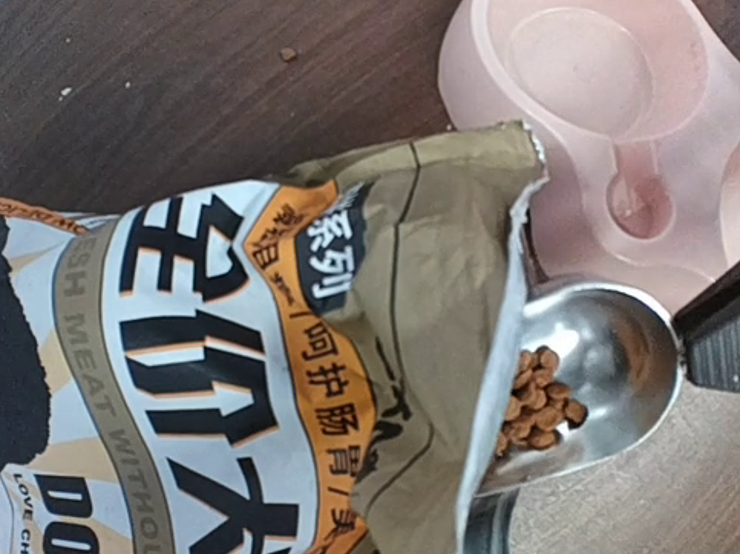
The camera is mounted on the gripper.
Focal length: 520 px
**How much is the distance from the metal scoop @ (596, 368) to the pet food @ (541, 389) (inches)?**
Roughly 0.8 inches in a straight line.

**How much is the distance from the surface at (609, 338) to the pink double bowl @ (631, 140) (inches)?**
Roughly 5.2 inches in a straight line.

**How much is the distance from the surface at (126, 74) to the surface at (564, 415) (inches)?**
Roughly 13.0 inches in a straight line.

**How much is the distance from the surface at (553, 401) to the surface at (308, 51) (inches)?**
Roughly 9.8 inches in a straight line.

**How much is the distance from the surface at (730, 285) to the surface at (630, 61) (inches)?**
Roughly 7.9 inches in a straight line.

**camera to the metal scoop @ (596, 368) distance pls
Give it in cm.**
Depth: 14.0 centimetres.

